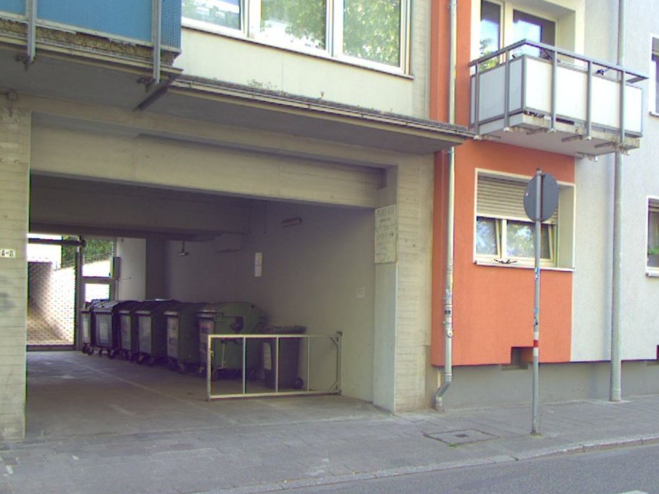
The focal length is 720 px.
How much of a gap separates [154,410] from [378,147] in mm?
4559

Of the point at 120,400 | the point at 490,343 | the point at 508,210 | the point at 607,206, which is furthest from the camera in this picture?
the point at 607,206

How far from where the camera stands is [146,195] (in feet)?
44.6

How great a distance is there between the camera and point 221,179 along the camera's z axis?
938 centimetres

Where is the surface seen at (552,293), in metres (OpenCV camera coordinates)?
(3.57, 0.73, 11.52)

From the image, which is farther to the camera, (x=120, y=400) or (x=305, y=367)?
(x=305, y=367)

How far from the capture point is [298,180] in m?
10.0

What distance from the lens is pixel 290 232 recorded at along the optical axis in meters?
13.0

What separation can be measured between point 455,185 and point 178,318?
261 inches

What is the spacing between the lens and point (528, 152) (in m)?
11.3

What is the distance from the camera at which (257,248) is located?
14.2 m

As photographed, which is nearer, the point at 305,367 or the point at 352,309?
the point at 352,309

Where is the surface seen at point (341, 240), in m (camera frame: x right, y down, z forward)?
(0.20, -0.08, 11.53)

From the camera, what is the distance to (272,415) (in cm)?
894

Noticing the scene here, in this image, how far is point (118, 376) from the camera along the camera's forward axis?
40.9ft

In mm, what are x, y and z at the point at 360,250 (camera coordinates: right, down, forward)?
(466, 54, 11049)

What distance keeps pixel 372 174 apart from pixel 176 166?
301 cm

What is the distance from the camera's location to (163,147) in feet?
29.5

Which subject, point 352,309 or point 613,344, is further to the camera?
point 613,344

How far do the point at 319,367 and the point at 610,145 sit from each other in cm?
573

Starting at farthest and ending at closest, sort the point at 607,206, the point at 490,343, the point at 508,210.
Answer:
1. the point at 607,206
2. the point at 508,210
3. the point at 490,343

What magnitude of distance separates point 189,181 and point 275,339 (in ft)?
12.8

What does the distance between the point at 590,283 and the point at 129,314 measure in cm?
1045
